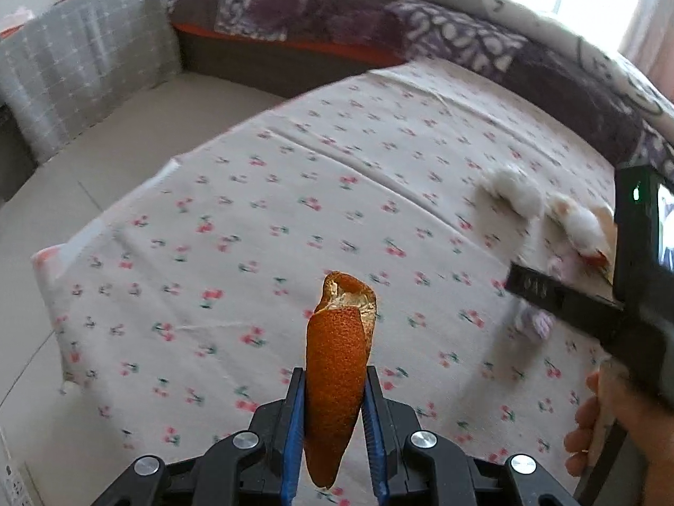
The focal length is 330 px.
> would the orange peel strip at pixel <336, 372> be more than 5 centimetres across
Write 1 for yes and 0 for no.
0
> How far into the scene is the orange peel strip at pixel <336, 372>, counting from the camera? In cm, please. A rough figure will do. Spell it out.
Eleven centimetres.
